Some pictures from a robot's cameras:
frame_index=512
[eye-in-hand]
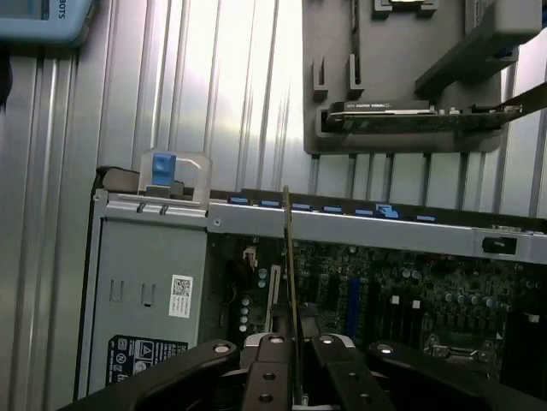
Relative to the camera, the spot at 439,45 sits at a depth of 349 mm.
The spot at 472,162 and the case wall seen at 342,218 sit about 248 mm from each other.
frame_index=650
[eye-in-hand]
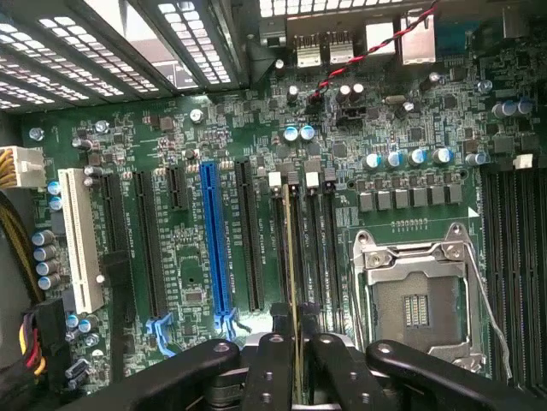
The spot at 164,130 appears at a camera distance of 202 mm.
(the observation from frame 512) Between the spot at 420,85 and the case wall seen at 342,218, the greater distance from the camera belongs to the spot at 420,85.
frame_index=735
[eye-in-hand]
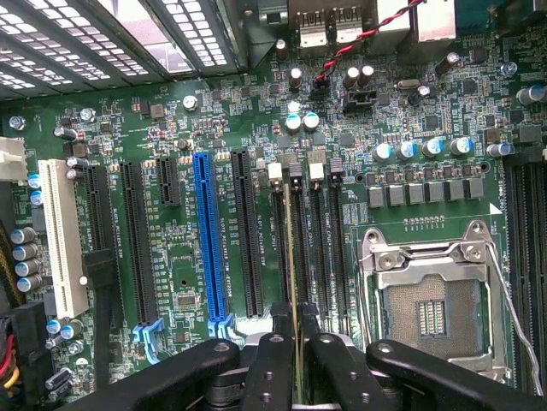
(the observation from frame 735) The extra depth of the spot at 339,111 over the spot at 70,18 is 65 mm.
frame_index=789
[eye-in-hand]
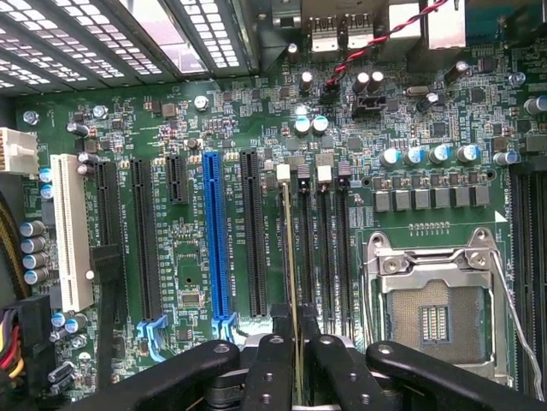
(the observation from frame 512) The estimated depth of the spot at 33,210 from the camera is 373 mm.
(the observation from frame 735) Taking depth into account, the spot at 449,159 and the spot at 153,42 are 173 mm apart.
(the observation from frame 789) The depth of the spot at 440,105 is 181 mm.
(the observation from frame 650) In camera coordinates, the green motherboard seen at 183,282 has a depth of 210 mm.
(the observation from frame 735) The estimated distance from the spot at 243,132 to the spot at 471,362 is 176 mm.
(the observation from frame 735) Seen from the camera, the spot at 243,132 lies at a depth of 185 mm.
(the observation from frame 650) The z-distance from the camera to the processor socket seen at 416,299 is 203 mm.
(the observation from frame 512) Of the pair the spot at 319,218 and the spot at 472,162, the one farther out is the spot at 472,162.
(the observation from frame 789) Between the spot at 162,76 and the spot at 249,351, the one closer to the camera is the spot at 249,351.
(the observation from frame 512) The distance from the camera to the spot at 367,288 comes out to 347 mm.
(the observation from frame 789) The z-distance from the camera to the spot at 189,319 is 193 mm.
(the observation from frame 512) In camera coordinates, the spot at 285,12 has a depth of 366 mm.
